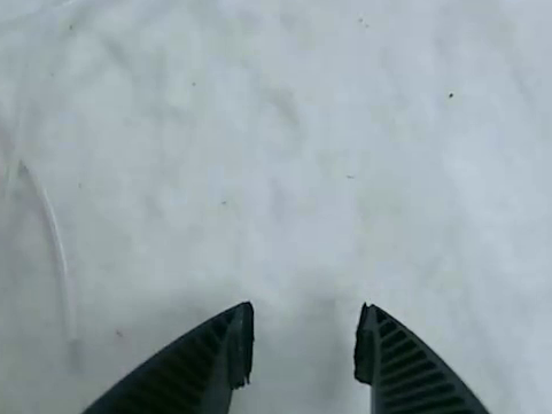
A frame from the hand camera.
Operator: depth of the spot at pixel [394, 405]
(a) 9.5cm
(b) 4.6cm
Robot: a
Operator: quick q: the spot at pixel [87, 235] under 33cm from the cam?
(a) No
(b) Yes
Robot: b
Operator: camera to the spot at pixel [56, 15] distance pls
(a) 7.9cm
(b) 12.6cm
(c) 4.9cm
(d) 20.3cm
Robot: d
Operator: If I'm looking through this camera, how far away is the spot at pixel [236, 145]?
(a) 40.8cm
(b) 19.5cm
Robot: b
